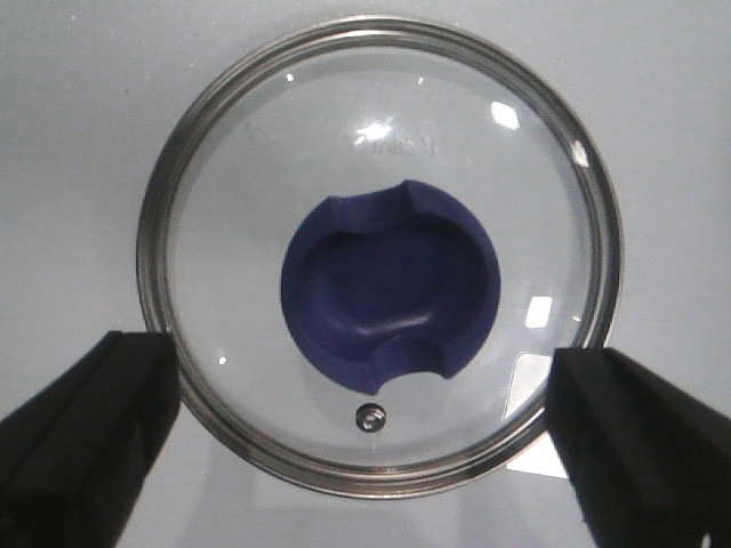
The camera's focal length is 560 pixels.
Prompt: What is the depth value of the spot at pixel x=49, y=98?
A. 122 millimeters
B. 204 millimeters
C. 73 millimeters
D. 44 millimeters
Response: B

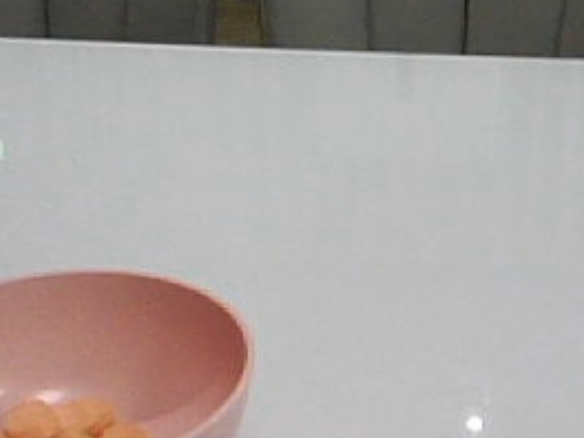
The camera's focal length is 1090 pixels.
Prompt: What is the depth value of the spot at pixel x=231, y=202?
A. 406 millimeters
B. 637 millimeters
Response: B

